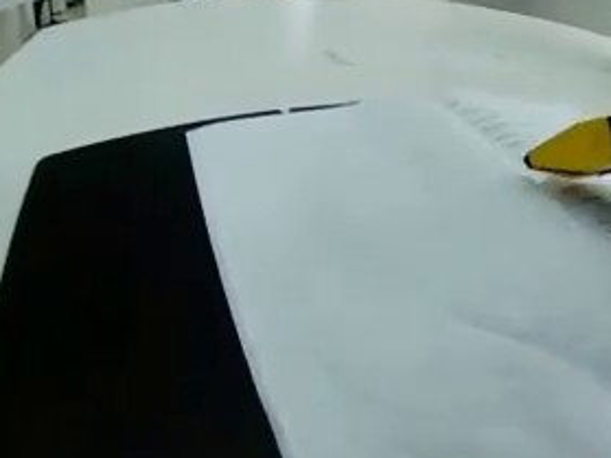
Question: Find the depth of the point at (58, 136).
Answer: 0.322 m.

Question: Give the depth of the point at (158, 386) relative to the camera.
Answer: 0.148 m.

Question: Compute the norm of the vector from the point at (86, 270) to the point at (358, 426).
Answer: 0.141 m.

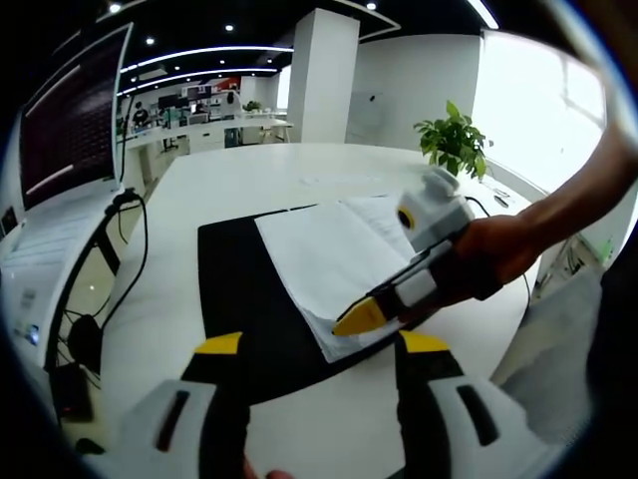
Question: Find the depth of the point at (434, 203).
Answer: 0.181 m.

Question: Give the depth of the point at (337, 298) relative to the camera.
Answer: 0.250 m.

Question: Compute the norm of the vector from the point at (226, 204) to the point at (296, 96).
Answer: 2.816 m.

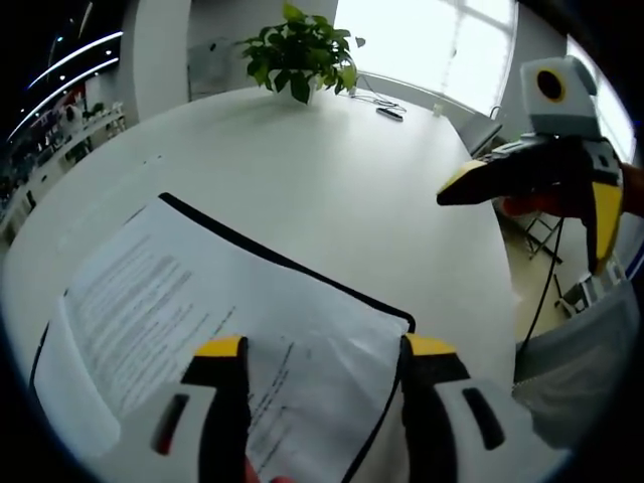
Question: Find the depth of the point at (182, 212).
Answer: 0.195 m.

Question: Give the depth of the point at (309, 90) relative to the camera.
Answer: 0.475 m.

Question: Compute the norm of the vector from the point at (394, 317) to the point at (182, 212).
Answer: 0.232 m.

